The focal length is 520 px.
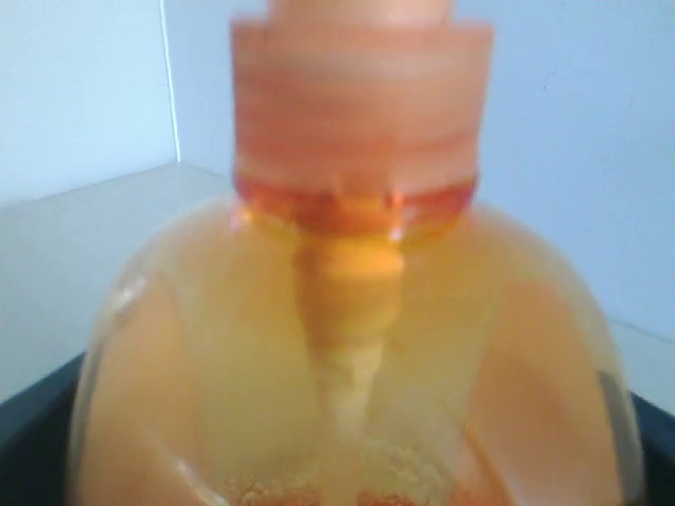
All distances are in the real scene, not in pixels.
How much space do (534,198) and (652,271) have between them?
0.10 metres

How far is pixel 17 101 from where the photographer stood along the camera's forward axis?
0.59m

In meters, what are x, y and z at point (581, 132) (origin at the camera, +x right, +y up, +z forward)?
(0.188, 0.073, 0.401)

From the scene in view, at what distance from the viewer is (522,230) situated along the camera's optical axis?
18.22 inches

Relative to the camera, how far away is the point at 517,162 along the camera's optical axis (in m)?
0.44

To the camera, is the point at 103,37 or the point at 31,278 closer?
the point at 31,278

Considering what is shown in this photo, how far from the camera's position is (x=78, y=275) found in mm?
474

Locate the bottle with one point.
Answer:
(348, 348)

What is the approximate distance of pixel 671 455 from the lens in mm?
72

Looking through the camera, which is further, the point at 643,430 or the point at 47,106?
the point at 47,106

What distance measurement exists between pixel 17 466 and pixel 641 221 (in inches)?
17.01

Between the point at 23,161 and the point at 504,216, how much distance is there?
1.777 ft

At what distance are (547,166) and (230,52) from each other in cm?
39.1

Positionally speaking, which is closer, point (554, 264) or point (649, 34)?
point (649, 34)

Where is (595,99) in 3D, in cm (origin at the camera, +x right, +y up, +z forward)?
(19.1, 9.4, 38.7)

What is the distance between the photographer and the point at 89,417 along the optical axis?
0.266ft

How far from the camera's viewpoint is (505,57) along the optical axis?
415 mm

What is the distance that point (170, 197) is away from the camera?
2.116ft
